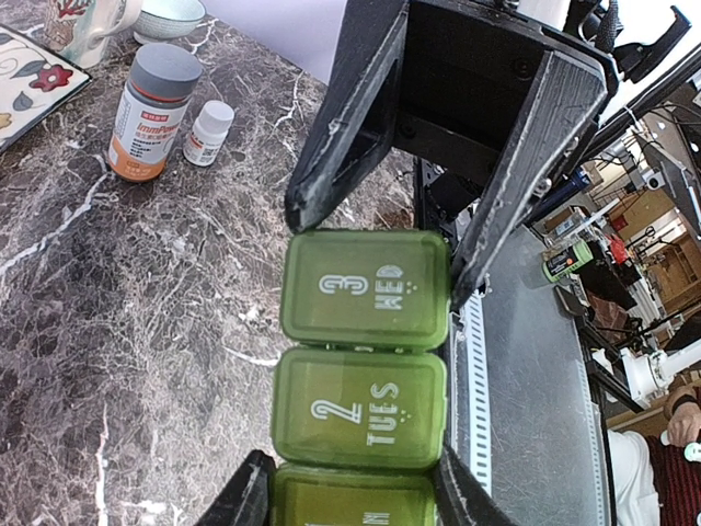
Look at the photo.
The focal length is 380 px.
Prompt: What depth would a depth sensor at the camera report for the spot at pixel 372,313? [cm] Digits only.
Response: 8.8

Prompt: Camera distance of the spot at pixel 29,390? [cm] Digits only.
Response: 16.2

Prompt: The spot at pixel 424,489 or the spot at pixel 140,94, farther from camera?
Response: spot at pixel 140,94

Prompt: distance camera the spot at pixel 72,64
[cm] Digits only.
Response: 26.9

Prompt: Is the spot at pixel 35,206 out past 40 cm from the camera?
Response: No.

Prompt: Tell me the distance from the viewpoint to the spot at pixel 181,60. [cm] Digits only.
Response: 22.5

